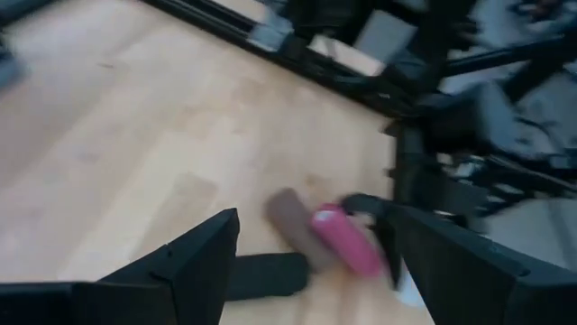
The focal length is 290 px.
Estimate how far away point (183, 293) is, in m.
0.06
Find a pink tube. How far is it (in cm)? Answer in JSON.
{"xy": [352, 244], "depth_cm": 33.8}
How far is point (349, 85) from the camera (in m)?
0.55
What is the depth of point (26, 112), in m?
0.34
